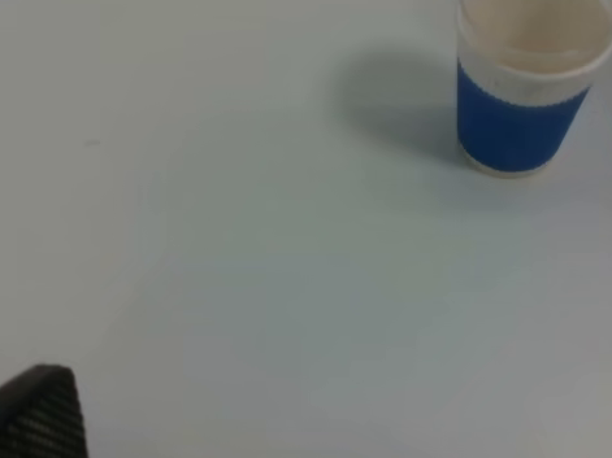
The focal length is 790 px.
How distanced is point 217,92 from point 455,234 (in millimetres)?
159

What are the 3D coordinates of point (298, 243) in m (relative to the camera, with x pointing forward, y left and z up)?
(0.394, 0.004, -0.007)

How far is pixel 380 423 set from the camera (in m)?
0.341

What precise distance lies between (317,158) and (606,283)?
0.525 feet

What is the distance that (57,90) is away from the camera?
458 millimetres

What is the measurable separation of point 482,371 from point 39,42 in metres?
0.321

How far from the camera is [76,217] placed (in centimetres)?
41.1

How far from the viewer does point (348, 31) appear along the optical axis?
1.549 feet

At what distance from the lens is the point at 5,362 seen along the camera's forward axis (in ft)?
1.215

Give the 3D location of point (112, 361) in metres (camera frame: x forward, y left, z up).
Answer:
(0.367, 0.088, -0.060)

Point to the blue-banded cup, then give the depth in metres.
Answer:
(533, 62), 0.324 metres

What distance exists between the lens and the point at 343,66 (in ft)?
1.499

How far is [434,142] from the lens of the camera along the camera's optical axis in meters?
0.423

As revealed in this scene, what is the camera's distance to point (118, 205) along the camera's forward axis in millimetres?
413

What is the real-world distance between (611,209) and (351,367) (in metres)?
0.158
